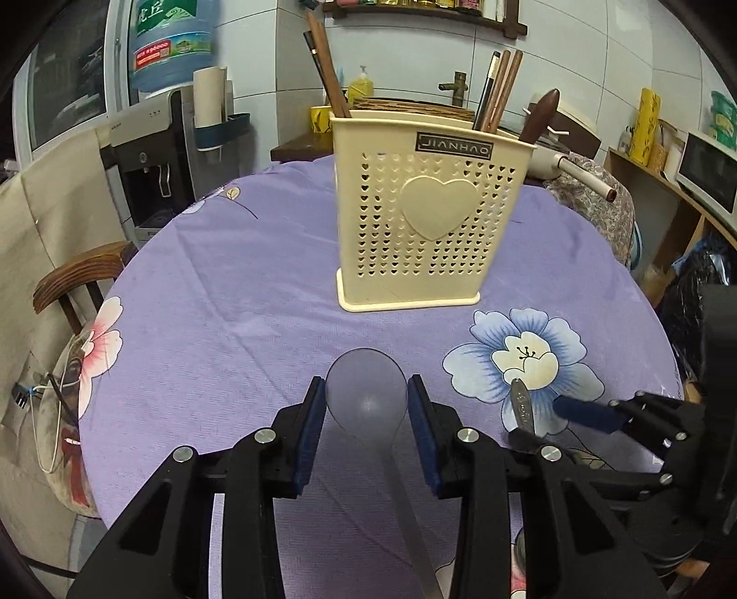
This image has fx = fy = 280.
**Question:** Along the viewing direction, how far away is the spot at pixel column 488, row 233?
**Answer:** 20.2 centimeters from the camera.

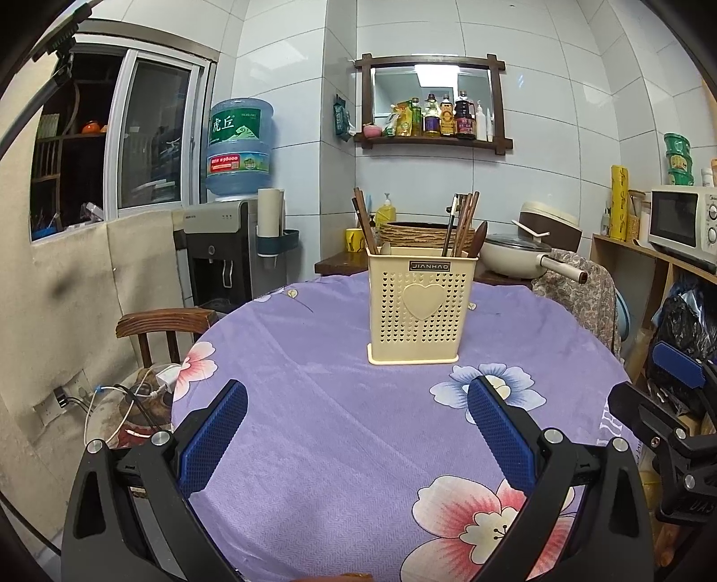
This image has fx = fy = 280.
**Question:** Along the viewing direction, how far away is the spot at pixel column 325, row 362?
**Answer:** 38.3 centimeters from the camera.

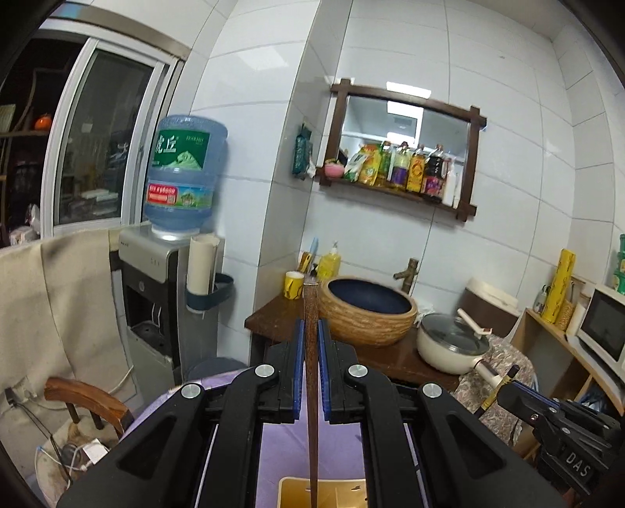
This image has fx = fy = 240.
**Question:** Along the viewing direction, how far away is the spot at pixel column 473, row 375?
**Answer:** 63.0 centimeters from the camera.

